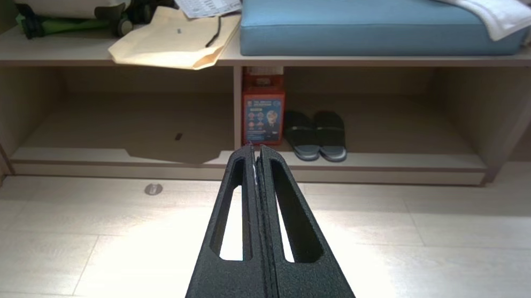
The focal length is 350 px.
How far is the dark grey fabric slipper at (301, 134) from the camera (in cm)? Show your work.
Actual span ~ 10.5 cm
Opposite edges: (287, 139), (315, 131)
Span in pixels = sqrt((315 - 287)**2 + (139 - 131)**2) = 29 px
Distance from the camera = focal length * actual span / span in pixels = 350 * 10.5 / 29 = 126.7 cm
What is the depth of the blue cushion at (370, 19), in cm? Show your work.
Actual span ~ 58.7 cm
Opposite edges: (242, 19), (481, 20)
Span in pixels = sqrt((481 - 242)**2 + (20 - 19)**2) = 239 px
Distance from the camera = focal length * actual span / span in pixels = 350 * 58.7 / 239 = 86.0 cm
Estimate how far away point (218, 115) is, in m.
1.349
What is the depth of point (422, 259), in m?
0.922
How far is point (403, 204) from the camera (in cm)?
107.9
